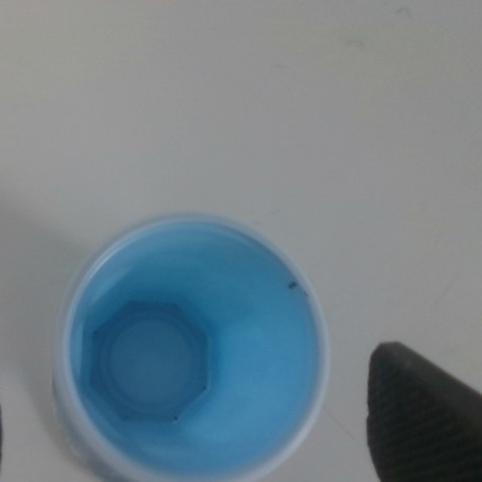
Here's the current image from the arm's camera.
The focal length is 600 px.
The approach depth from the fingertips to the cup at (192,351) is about 10.0 centimetres.
